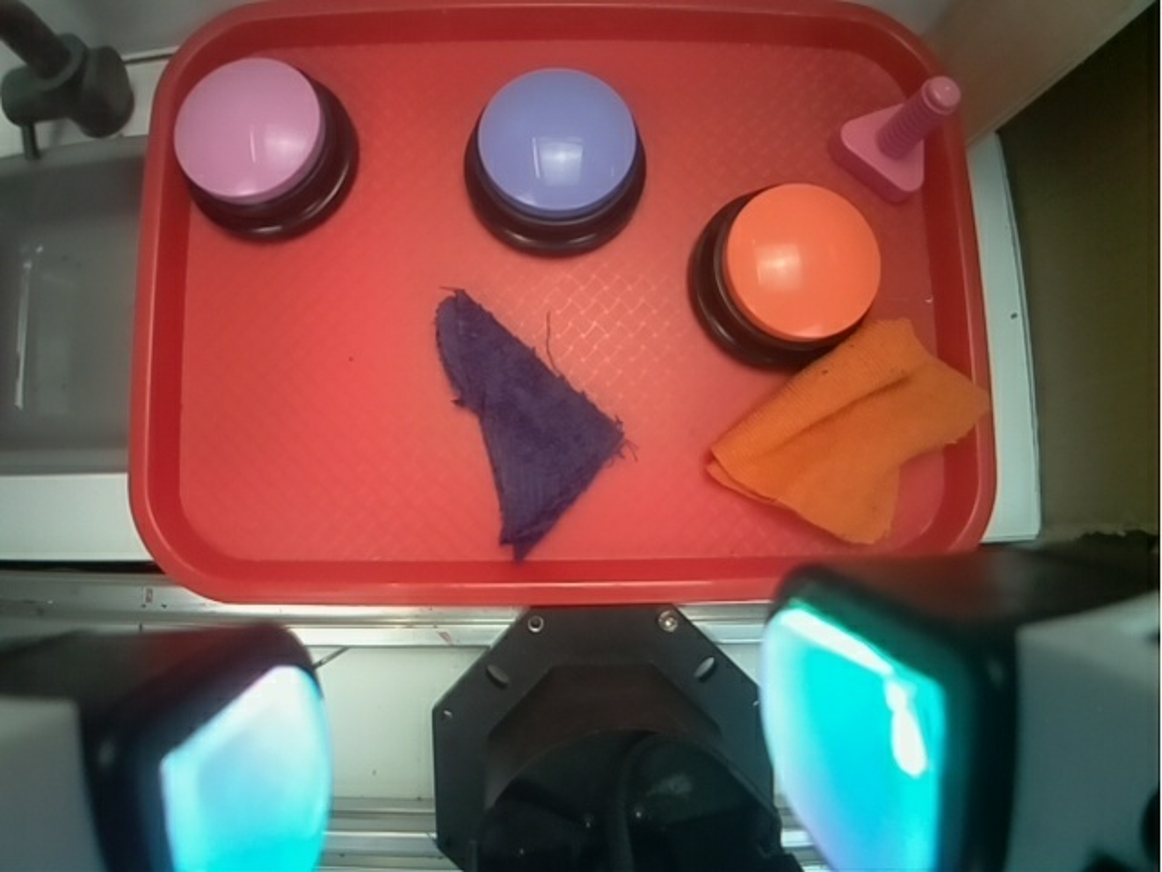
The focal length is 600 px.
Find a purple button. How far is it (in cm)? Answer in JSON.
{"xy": [558, 135], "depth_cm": 27.1}
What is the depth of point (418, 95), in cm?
30.2
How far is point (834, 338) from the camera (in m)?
0.28
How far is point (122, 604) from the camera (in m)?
0.29
